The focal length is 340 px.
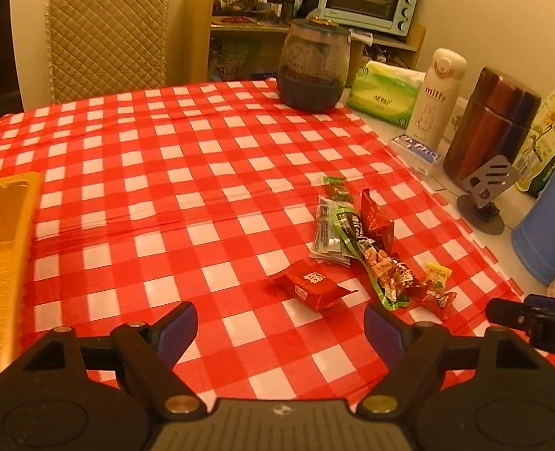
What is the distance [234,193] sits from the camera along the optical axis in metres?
0.396

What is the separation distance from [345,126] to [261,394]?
47.7 centimetres

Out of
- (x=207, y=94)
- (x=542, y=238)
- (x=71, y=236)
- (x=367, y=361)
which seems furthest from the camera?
(x=207, y=94)

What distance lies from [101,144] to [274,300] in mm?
340

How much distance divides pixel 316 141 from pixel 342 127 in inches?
3.09

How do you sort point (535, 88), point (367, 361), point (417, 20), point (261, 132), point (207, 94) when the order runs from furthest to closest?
point (417, 20) > point (535, 88) > point (207, 94) > point (261, 132) > point (367, 361)

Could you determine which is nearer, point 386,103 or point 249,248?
point 249,248

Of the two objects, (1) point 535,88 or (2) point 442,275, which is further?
(1) point 535,88

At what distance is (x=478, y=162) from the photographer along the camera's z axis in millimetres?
471

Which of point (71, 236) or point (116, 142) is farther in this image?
point (116, 142)

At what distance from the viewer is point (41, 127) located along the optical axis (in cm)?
45.7

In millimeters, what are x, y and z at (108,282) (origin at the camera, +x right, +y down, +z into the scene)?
(-156, 52, 280)

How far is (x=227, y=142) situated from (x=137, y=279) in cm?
26.0

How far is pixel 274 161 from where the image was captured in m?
0.461

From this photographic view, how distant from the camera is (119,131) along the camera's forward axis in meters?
0.460

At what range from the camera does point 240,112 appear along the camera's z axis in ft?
1.790

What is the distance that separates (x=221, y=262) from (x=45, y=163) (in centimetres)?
30.4

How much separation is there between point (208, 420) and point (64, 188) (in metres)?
0.404

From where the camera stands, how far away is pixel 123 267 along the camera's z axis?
0.295 metres

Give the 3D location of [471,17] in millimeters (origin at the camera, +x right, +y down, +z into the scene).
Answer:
(723, -779, 931)

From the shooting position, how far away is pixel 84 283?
0.273 metres

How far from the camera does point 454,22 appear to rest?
1013mm

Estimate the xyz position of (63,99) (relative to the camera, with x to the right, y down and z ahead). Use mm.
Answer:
(-753, -442, 955)
